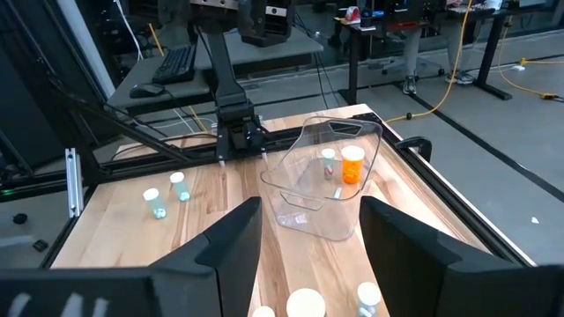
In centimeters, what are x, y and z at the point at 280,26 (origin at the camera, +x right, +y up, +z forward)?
(-0.9, 15.8, 34.0)

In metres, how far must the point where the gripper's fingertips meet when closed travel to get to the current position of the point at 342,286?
0.358

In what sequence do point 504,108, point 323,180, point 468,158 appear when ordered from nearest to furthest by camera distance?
point 323,180, point 468,158, point 504,108

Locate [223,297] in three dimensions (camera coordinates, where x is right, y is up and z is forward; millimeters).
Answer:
(-14, -31, 62)

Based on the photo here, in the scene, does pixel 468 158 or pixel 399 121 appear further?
pixel 399 121

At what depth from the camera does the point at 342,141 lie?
654 millimetres

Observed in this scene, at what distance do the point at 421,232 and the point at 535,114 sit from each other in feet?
10.245

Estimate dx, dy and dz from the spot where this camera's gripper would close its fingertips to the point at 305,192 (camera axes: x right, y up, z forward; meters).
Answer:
(0.025, -0.053, 0.483)

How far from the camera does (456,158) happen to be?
1.990 meters

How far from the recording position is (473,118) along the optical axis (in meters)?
2.423

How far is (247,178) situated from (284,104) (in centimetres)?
237.2

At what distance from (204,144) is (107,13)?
3.346m

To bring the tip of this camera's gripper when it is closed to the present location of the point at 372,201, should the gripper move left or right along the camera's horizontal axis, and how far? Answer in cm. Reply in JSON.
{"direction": "right", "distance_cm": 1.9}

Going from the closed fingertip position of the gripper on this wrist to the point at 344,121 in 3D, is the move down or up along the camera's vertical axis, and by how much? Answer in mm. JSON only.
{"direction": "up", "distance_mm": 101}

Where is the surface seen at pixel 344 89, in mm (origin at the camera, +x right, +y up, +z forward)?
(612, 750, 3110)

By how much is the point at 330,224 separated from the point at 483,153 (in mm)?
2001

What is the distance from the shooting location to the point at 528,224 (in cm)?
148.2

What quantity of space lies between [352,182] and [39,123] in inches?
109.40

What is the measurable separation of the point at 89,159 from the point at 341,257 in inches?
23.49

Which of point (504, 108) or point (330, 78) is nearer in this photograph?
point (504, 108)

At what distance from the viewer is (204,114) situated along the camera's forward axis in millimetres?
2530

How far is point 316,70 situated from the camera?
11.759ft

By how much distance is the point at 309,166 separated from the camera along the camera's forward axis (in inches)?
26.09

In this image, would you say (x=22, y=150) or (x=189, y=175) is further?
(x=22, y=150)

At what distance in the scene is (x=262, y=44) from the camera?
1.074 m

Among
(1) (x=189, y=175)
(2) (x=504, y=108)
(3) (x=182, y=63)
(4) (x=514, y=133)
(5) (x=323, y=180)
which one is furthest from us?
(2) (x=504, y=108)

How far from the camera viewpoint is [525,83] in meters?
2.901
